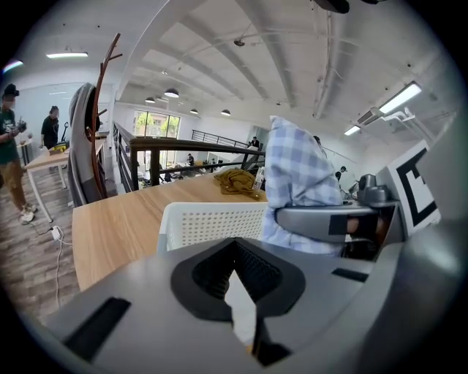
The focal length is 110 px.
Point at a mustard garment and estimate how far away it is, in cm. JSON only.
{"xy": [236, 181], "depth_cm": 82.5}
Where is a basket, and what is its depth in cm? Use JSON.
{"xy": [213, 218], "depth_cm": 27.9}
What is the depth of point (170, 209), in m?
0.218
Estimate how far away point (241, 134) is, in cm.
592.9
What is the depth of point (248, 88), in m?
4.114
